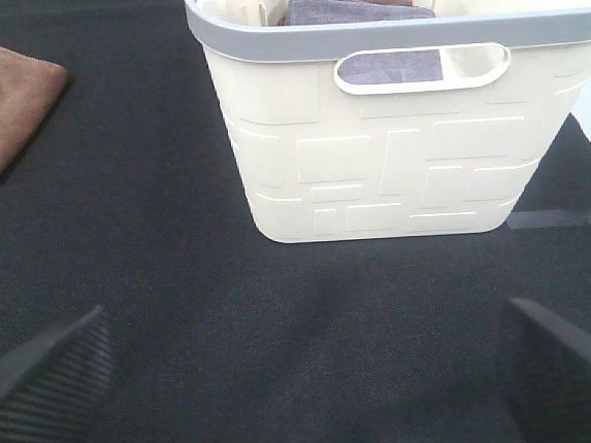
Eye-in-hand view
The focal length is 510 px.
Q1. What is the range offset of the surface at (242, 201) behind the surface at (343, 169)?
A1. 111 millimeters.

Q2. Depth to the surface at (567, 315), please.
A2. 394 millimeters.

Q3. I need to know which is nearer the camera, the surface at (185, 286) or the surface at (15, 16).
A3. The surface at (185, 286).

